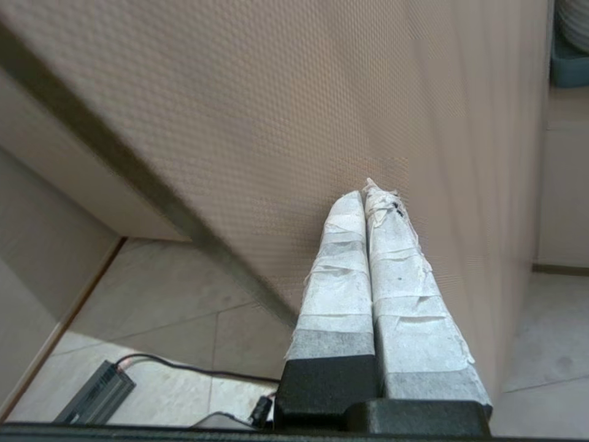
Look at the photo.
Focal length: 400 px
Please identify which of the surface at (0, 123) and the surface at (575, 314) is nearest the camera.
The surface at (575, 314).

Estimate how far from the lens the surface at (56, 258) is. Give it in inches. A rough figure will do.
Approximately 51 inches.

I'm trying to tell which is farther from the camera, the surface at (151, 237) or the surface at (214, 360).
The surface at (151, 237).

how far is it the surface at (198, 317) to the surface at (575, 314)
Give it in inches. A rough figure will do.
Approximately 36 inches.

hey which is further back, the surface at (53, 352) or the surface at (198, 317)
The surface at (53, 352).

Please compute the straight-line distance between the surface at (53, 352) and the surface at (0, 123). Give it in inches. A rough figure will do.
Approximately 28 inches.

